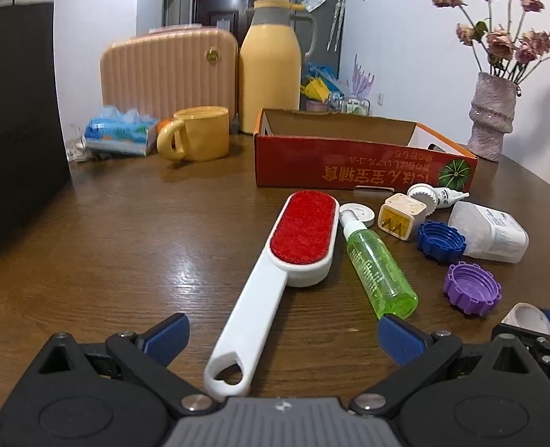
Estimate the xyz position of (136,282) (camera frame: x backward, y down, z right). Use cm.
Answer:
(-22.9, 4.8, -11.8)

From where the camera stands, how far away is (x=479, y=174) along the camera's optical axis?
1.731ft

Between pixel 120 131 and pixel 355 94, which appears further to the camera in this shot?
pixel 355 94

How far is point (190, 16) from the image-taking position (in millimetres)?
3733

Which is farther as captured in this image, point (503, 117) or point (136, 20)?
point (136, 20)

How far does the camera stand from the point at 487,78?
0.567 meters

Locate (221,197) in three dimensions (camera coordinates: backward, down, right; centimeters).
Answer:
(-36.7, -3.3, -6.6)

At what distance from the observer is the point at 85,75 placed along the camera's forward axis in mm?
2209

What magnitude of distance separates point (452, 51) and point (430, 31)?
0.822 ft

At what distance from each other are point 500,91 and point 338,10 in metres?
2.709

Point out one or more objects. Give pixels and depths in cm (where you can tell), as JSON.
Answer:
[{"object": "yellow mug", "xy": [198, 138], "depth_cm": 45.9}, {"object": "black paper bag", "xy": [11, 125]}]

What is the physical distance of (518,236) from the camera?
239mm

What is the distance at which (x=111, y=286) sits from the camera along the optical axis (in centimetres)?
22.4

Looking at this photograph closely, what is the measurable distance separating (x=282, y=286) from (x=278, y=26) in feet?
1.875

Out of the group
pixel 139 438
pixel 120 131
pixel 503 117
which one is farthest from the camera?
pixel 503 117

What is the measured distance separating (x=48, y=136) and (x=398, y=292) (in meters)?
0.520

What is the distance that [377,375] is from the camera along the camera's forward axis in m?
0.161

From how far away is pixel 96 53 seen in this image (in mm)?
2118
